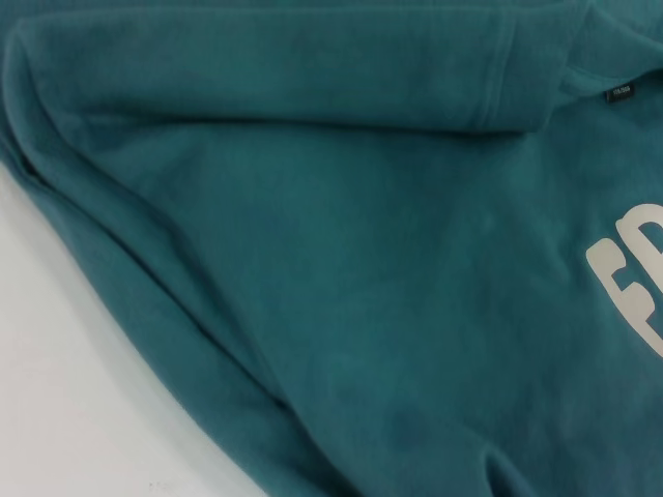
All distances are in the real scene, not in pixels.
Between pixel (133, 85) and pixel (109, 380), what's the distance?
9.7 centimetres

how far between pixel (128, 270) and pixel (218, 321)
3.4 centimetres

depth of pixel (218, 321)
20.4 centimetres

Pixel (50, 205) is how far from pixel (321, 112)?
10.2 centimetres

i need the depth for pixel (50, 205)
21.9 centimetres

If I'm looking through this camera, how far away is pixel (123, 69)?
20.9 centimetres

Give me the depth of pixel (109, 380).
20.4 centimetres

